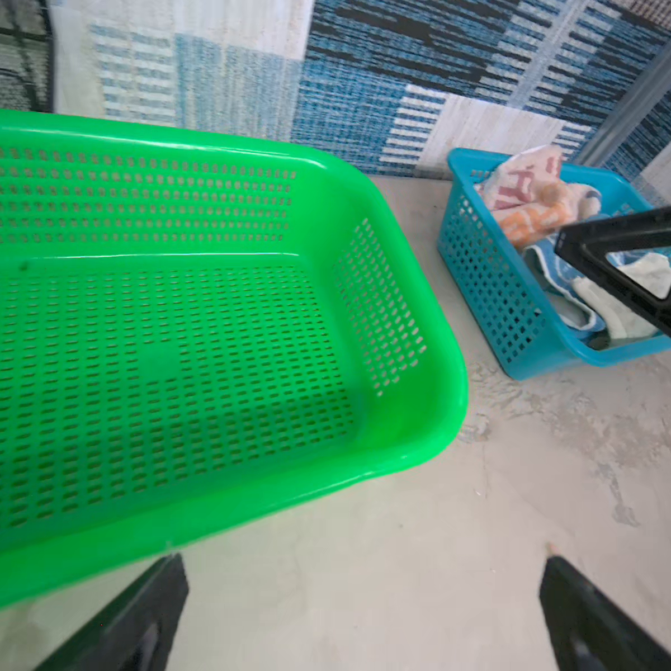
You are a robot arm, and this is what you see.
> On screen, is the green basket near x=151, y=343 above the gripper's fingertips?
Yes.
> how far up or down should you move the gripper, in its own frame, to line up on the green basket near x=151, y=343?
It's 5.5 centimetres down in the gripper's frame.
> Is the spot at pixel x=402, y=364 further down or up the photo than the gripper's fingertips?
In the photo, the spot at pixel x=402, y=364 appears further up.
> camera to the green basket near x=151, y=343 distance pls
28.9 centimetres or so.
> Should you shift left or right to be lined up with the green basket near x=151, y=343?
Left, judging by the image.
